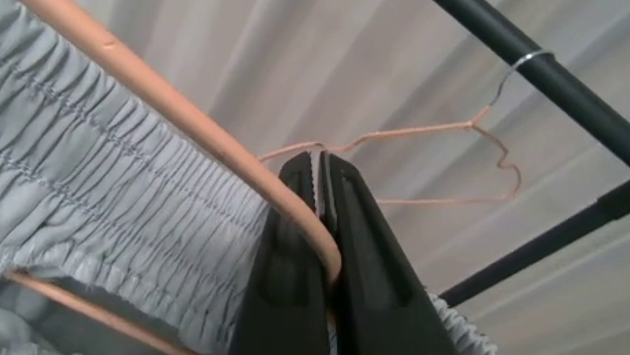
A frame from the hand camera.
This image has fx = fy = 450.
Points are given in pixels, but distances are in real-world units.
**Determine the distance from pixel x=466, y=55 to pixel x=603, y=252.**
54.8 cm.

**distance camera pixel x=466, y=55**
98.1 cm.

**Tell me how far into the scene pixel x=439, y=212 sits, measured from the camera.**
121.4 cm.

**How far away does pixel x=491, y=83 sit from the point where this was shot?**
99.0 cm.

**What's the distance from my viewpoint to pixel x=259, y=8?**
113.0 cm.

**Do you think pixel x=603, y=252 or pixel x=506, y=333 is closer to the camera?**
Pixel x=603, y=252.

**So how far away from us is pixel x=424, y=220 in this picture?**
124.9 cm.

